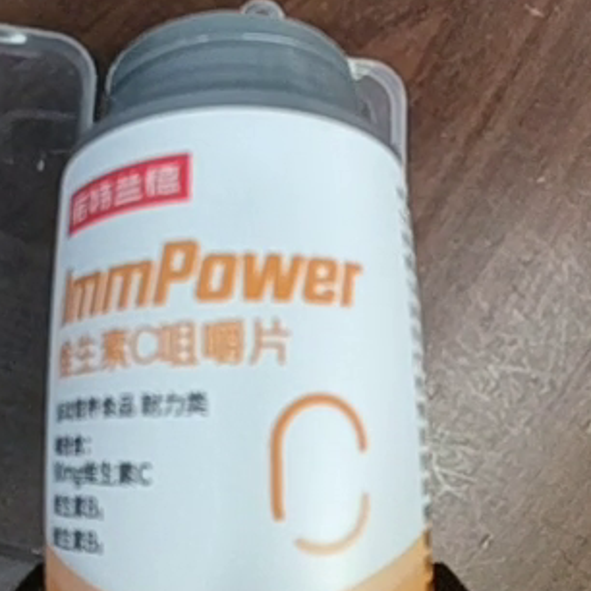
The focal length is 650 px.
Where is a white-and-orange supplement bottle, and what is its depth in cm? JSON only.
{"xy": [240, 555], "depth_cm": 6.0}
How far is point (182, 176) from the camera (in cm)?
7.4
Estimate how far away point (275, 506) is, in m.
0.062
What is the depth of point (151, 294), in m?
0.070
